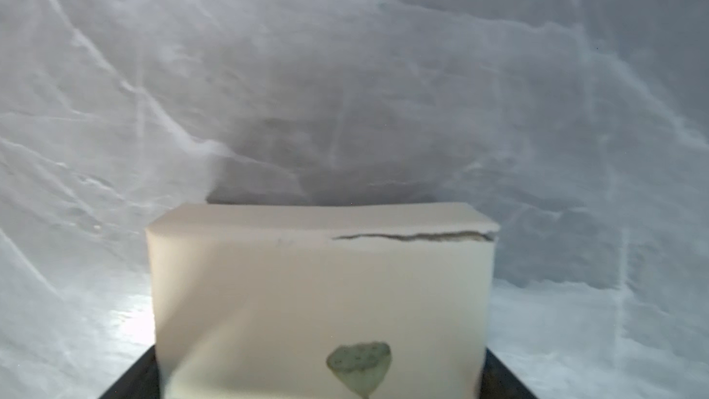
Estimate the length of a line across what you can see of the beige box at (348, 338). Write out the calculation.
Actual span ≈ 8.3 cm
Edges: (156, 339), (485, 338)
Apparent span = √((485 - 156)² + (339 - 338)²) = 329 px
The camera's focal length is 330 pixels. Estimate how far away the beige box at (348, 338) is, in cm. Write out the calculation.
Distance = focal length × actual span / apparent span = 330 × 8.3 / 329 = 8.3 cm
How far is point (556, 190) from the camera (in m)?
0.111
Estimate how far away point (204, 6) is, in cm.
10.7
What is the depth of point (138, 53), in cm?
11.0
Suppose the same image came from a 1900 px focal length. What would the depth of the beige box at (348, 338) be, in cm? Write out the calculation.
Distance = focal length × actual span / apparent span = 1900 × 8.3 / 329 = 47.9 cm
